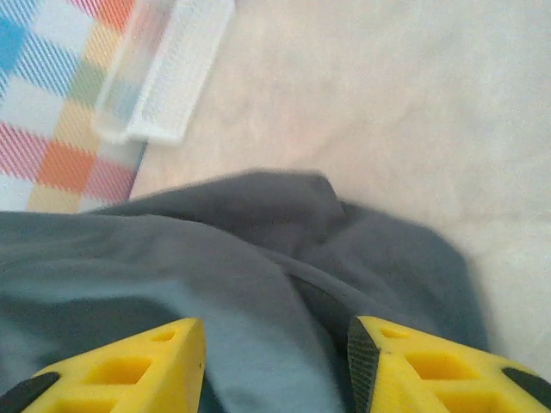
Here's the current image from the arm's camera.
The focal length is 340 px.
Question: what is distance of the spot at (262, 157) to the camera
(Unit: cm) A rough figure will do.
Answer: 44 centimeters

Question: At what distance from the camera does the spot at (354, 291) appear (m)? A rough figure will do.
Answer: 0.21 meters

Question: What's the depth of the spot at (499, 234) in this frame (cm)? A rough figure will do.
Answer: 24 centimeters

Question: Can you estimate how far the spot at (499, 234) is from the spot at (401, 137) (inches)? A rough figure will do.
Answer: 5 inches

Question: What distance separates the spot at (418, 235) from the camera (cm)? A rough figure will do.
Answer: 26 centimeters

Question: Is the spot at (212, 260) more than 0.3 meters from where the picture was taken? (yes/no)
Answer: no

